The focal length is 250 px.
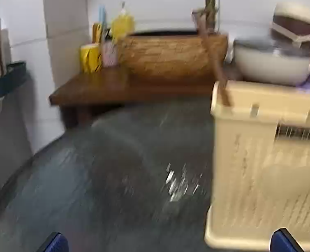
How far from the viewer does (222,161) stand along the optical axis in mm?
196

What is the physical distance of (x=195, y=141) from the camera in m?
0.453

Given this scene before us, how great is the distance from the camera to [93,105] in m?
0.804

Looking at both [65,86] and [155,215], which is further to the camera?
[65,86]

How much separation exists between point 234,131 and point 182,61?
580mm

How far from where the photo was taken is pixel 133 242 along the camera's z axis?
25.9cm

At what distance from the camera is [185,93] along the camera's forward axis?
714 millimetres

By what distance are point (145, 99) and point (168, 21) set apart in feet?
1.717

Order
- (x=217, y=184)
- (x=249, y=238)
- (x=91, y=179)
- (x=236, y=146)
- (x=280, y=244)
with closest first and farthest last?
(x=280, y=244)
(x=236, y=146)
(x=217, y=184)
(x=249, y=238)
(x=91, y=179)

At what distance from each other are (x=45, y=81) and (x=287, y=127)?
82.0 centimetres

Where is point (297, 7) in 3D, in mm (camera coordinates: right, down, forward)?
(545, -489, 801)

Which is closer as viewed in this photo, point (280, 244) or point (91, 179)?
point (280, 244)

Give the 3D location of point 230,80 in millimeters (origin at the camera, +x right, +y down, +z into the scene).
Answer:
(241, -152, 786)

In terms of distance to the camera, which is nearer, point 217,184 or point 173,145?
point 217,184

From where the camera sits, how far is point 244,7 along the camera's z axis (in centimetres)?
100.4

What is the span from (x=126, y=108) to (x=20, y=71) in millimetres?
387

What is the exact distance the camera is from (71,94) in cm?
76.1

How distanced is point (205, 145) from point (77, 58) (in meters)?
0.761

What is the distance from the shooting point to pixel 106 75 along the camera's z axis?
3.009 ft

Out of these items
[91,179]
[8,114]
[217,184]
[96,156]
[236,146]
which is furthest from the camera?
[8,114]

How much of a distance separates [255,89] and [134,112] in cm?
38.7

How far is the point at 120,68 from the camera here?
1.015 meters

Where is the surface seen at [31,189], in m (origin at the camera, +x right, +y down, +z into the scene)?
(-0.195, 0.092, 0.352)
